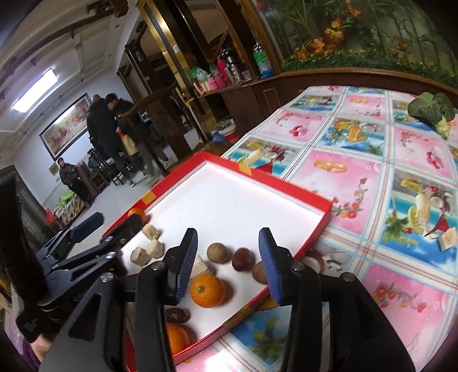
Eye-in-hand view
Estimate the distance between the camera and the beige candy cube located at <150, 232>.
22.6 centimetres.

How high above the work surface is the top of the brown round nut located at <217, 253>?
3.0 centimetres.

